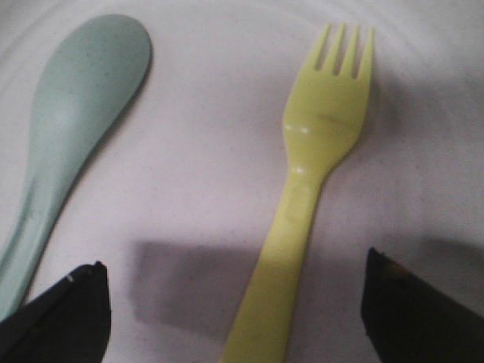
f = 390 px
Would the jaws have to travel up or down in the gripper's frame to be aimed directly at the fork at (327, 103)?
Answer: Up.
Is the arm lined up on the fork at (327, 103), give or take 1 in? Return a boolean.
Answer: False
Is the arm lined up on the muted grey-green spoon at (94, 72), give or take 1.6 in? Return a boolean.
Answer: False
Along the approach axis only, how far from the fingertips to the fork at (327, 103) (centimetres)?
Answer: 3.5 cm.
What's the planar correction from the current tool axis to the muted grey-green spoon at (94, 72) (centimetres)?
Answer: Left 5.0 cm, then up 5.8 cm.
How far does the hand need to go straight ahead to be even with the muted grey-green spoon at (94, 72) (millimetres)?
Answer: 48 mm.
